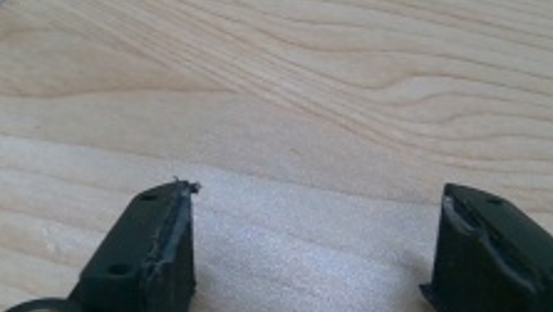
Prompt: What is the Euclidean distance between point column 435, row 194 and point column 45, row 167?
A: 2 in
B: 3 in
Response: B

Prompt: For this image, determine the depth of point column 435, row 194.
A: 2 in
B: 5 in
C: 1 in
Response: B

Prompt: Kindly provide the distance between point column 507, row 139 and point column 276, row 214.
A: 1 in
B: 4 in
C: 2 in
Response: C

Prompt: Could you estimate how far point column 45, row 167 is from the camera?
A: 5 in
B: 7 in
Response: A

